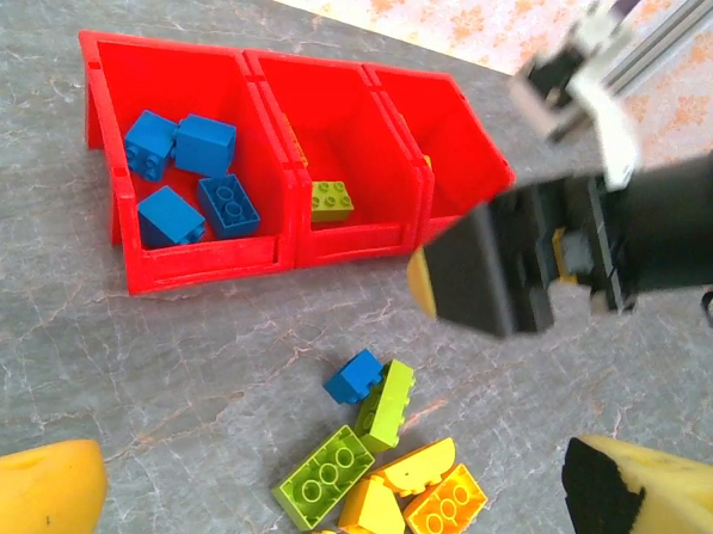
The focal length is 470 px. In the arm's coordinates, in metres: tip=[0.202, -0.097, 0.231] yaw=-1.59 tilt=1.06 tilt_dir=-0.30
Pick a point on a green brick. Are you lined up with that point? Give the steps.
Green brick: pixel (308, 495)
Spot straight below the gripper: (164, 533)
Offset right in the image ≈ 0.084 m
Offset up in the image ≈ 0.023 m
Image right, in the arm's axes = (cos(yaw), sin(yaw)) = (cos(-1.59), sin(-1.59)) = (-0.019, -1.000)
Image up, in the arm's axes = (-sin(yaw), cos(yaw)) = (1.000, -0.019)
Move = offset right × image right + offset up × image up = 0.084 × (-0.019, -1.000) + 0.023 × (1.000, -0.019) = (0.021, -0.084) m
Goal = tip + move = (0.202, -0.097) + (0.021, -0.084) = (0.223, -0.181) m
Distance to move = √(0.021² + (-0.084)²) = 0.087 m
Lined up (within 0.02 m)? 0.087 ≥ 0.02, so no
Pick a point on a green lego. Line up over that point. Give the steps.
Green lego: pixel (332, 202)
Spot straight below the gripper: (164, 533)
Offset right in the image ≈ 0.096 m
Offset up in the image ≈ 0.263 m
Image right, in the arm's axes = (cos(yaw), sin(yaw)) = (cos(-1.59), sin(-1.59)) = (-0.019, -1.000)
Image up, in the arm's axes = (-sin(yaw), cos(yaw)) = (1.000, -0.019)
Move = offset right × image right + offset up × image up = 0.096 × (-0.019, -1.000) + 0.263 × (1.000, -0.019) = (0.261, -0.101) m
Goal = tip + move = (0.202, -0.097) + (0.261, -0.101) = (0.463, -0.198) m
Distance to move = √(0.261² + (-0.101)²) = 0.280 m
Lined up before moving (within 0.02 m)? 0.280 ≥ 0.02, so no
